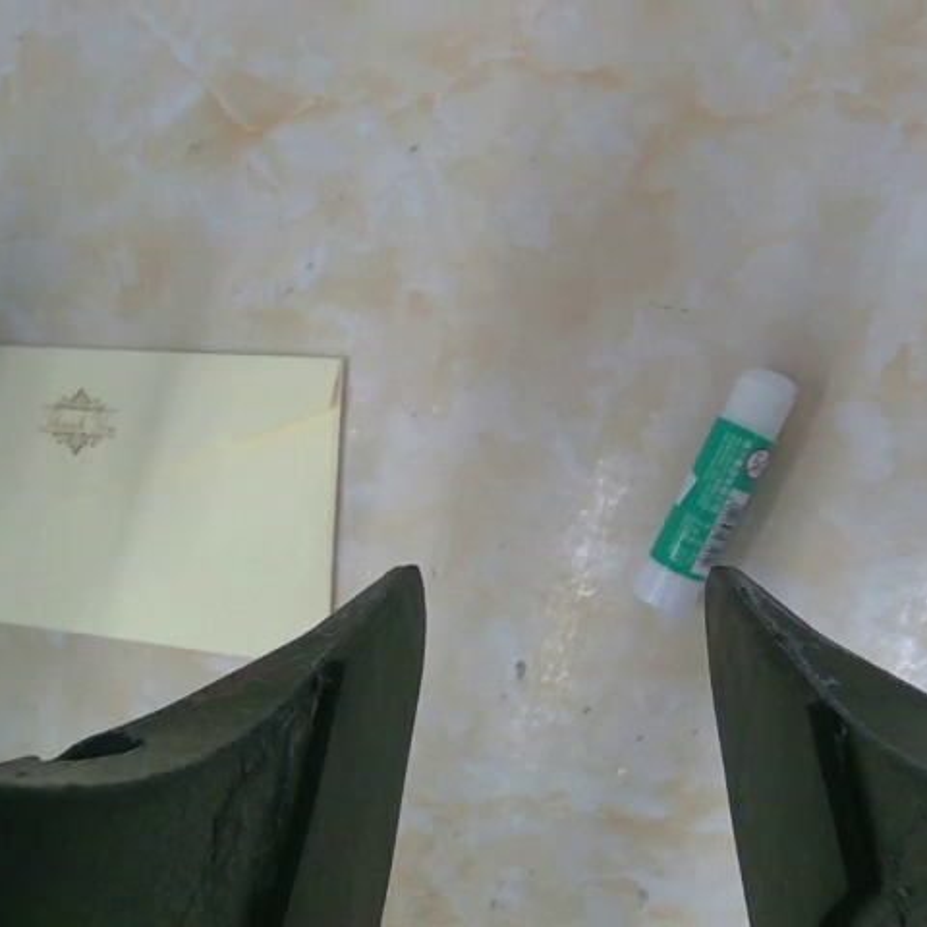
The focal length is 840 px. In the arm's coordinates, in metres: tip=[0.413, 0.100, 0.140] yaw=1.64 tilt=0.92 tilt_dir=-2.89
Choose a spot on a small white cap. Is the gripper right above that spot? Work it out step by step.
Small white cap: at (663, 588)
Spot straight below the gripper: (650, 546)
Gap right in the image ≈ 0.004 m
Gap up in the image ≈ -0.012 m
Image right, in the arm's axes = (cos(yaw), sin(yaw)) = (cos(1.64), sin(1.64)) = (-0.069, 0.998)
Image up, in the arm's axes = (-sin(yaw), cos(yaw)) = (-0.998, -0.069)
Move = gap right × image right + gap up × image up = 0.004 × (-0.069, 0.998) + (-0.012) × (-0.998, -0.069) = (0.012, 0.005) m
Target = tip + move = (0.413, 0.100) + (0.012, 0.005) = (0.425, 0.105) m
Length of the move = √(0.012² + 0.005²) = 0.013 m
Lined up (within 0.02 m)? 0.013 < 0.02, so yes
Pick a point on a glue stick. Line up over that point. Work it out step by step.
Glue stick: at (732, 458)
Spot straight below the gripper: (650, 546)
Gap right in the image ≈ 0.025 m
Gap up in the image ≈ 0.026 m
Image right, in the arm's axes = (cos(yaw), sin(yaw)) = (cos(1.64), sin(1.64)) = (-0.069, 0.998)
Image up, in the arm's axes = (-sin(yaw), cos(yaw)) = (-0.998, -0.069)
Move = gap right × image right + gap up × image up = 0.025 × (-0.069, 0.998) + 0.026 × (-0.998, -0.069) = (-0.028, 0.023) m
Target = tip + move = (0.413, 0.100) + (-0.028, 0.023) = (0.385, 0.123) m
Length of the move = √((-0.028)² + 0.023²) = 0.036 m
Already lined up (within 0.02 m)? 0.036 ≥ 0.02, so no
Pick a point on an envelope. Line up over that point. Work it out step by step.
Envelope: at (101, 483)
Spot straight below the gripper: (650, 546)
Gap right in the image ≈ -0.213 m
Gap up in the image ≈ 0.018 m
Image right, in the arm's axes = (cos(yaw), sin(yaw)) = (cos(1.64), sin(1.64)) = (-0.069, 0.998)
Image up, in the arm's axes = (-sin(yaw), cos(yaw)) = (-0.998, -0.069)
Move = gap right × image right + gap up × image up = -0.213 × (-0.069, 0.998) + 0.018 × (-0.998, -0.069) = (-0.003, -0.214) m
Target = tip + move = (0.413, 0.100) + (-0.003, -0.214) = (0.410, -0.114) m
Length of the move = √((-0.003)² + (-0.214)²) = 0.214 m
Already lined up (within 0.02 m)? 0.214 ≥ 0.02, so no
